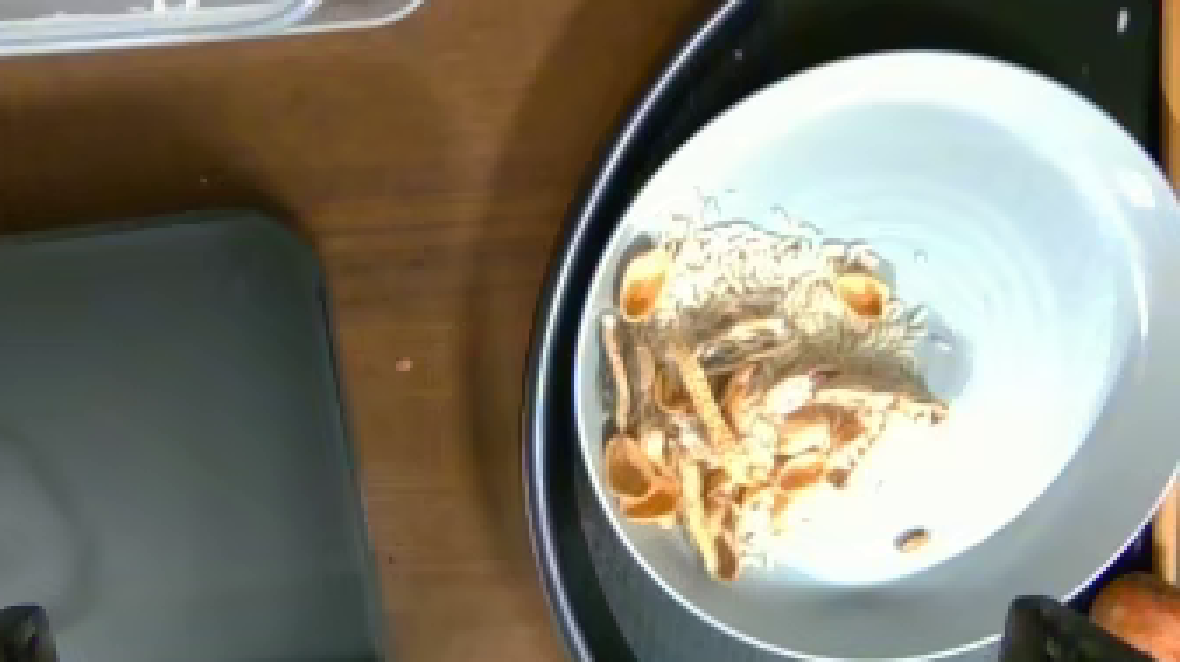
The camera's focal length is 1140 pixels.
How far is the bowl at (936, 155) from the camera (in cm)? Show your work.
Actual size: about 18.7 cm
Edges: (607, 515), (1175, 197)
Size in pixels = sqrt((1175 - 607)^2 + (515 - 197)^2) = 651 px
Distance = focal length * actual size / size in pixels = 1140 * 18.7 / 651 = 32.7 cm
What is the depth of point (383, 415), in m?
0.351
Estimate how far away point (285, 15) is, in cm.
32.3
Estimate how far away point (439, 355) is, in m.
0.348
